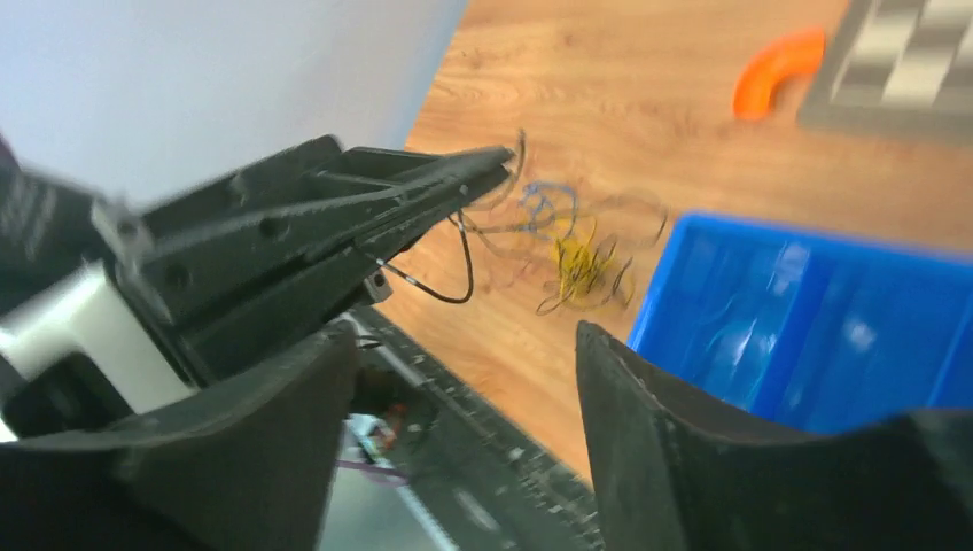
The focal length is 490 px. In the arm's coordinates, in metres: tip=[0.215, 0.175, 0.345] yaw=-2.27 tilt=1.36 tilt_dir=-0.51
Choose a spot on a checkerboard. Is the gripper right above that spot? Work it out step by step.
Checkerboard: pixel (893, 85)
Where the gripper would land: (772, 424)
Gap right in the picture ≈ 0.138 m
Gap up in the picture ≈ 0.229 m
Picture right, in the arm's axes = (cos(yaw), sin(yaw)) = (cos(-2.27), sin(-2.27)) = (-0.644, -0.765)
Picture up, in the arm's axes = (-sin(yaw), cos(yaw)) = (0.765, -0.644)
Move = gap right × picture right + gap up × picture up = 0.138 × (-0.644, -0.765) + 0.229 × (0.765, -0.644) = (0.086, -0.253) m
Target = tip + move = (0.215, 0.175) + (0.086, -0.253) = (0.301, -0.078) m
Length of the move = √(0.086² + (-0.253)²) = 0.267 m
Lined up (within 0.02 m)? 0.267 ≥ 0.02, so no
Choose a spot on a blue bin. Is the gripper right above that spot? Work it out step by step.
Blue bin: pixel (812, 324)
Where the gripper would land: (772, 424)
Gap right in the picture ≈ 0.047 m
Gap up in the picture ≈ 0.066 m
Picture right, in the arm's axes = (cos(yaw), sin(yaw)) = (cos(-2.27), sin(-2.27)) = (-0.644, -0.765)
Picture up, in the arm's axes = (-sin(yaw), cos(yaw)) = (0.765, -0.644)
Move = gap right × picture right + gap up × picture up = 0.047 × (-0.644, -0.765) + 0.066 × (0.765, -0.644) = (0.020, -0.078) m
Target = tip + move = (0.215, 0.175) + (0.020, -0.078) = (0.235, 0.097) m
Length of the move = √(0.020² + (-0.078)²) = 0.081 m
Lined up (within 0.02 m)? 0.081 ≥ 0.02, so no
